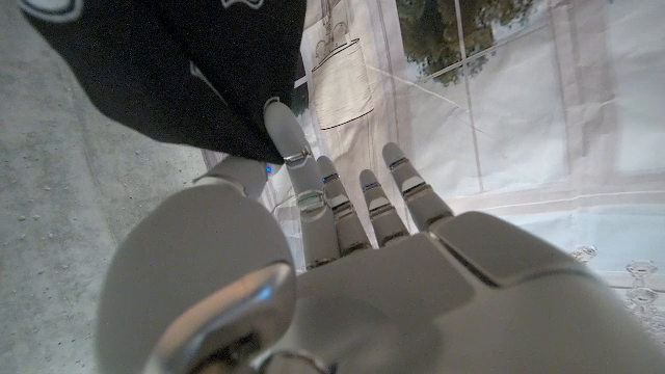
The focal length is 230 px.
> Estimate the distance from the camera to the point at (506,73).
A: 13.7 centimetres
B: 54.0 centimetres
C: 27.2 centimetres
C
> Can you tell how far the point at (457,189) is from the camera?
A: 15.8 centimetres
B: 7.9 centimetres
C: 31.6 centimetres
C
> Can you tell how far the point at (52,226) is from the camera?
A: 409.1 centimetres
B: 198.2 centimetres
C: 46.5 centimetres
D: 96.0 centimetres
C
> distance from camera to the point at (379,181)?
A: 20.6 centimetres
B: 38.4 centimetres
B
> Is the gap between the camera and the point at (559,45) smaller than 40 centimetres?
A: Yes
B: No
A
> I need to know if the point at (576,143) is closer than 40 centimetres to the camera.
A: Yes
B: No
A
